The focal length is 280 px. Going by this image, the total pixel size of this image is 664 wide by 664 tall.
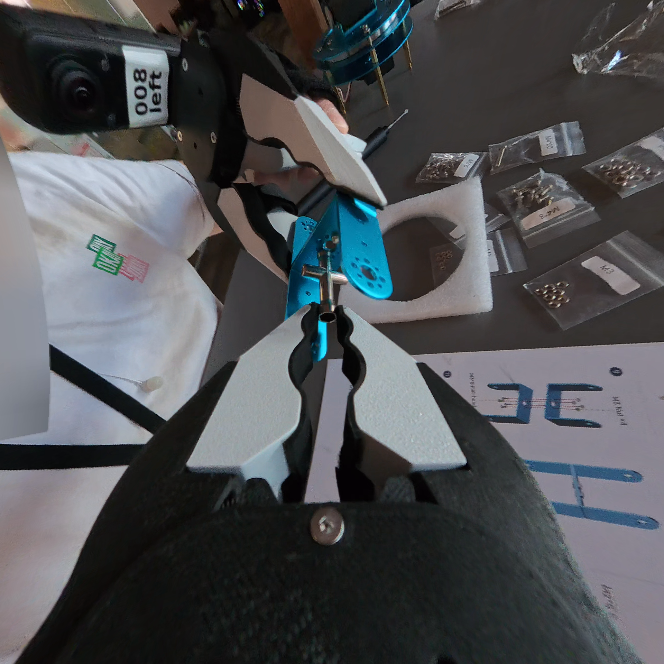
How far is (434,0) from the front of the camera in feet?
1.392

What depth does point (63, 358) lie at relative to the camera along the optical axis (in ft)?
0.698

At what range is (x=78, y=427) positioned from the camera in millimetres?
211

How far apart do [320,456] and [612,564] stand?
0.508ft

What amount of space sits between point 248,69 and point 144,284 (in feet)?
0.721

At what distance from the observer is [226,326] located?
1.050ft

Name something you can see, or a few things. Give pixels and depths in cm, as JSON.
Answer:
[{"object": "white shirt", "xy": [108, 287], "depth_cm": 25.5}, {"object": "blue round assembly", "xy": [362, 32], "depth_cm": 30.8}, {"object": "small silver cross wrench", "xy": [325, 278], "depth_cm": 15.6}, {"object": "black screwdriver", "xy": [380, 132], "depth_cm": 32.1}]

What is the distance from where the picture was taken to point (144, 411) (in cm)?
24.3

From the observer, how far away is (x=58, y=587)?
7.38 inches

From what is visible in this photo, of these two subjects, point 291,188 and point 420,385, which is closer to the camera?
point 420,385

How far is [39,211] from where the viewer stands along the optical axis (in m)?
0.243

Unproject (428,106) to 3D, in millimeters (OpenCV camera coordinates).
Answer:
(112, -261, 323)

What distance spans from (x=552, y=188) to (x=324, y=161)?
0.180m

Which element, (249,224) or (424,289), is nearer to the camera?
(249,224)

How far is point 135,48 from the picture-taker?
0.489ft

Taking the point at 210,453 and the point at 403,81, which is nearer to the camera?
the point at 210,453

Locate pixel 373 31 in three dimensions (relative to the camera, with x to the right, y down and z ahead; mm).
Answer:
(45, -322, 299)

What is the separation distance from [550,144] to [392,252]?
14.7 cm
